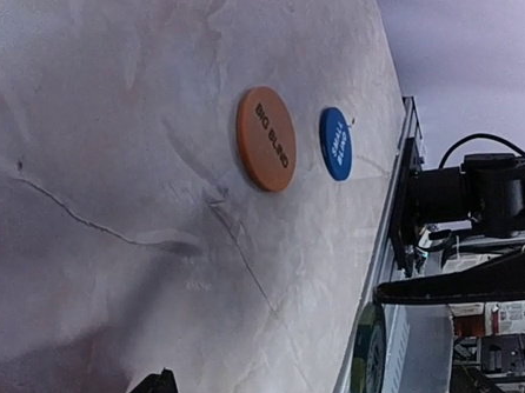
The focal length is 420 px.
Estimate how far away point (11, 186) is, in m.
0.077
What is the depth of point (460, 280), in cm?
11.3
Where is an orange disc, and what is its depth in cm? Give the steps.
Position in the image: (265, 128)
Opposite edges: (266, 87), (266, 190)
Apparent size = 190 - 87 = 103 px
Real size ≈ 4.8 cm
Distance = focal length · real size / apparent size = 420 · 4.8 / 103 = 19.6 cm
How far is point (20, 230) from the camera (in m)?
0.078
